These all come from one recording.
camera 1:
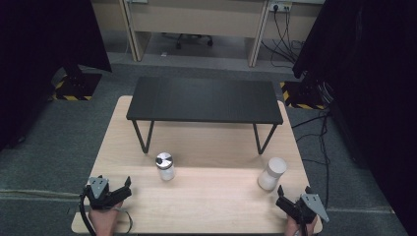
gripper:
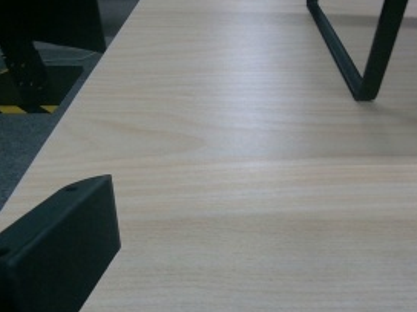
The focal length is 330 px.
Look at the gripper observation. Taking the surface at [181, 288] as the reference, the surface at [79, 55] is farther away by 148.3 cm.
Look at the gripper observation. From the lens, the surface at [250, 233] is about 15.9 cm away.
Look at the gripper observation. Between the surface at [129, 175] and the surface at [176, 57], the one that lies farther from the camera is the surface at [176, 57].
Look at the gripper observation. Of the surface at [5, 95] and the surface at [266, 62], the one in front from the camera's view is the surface at [266, 62].
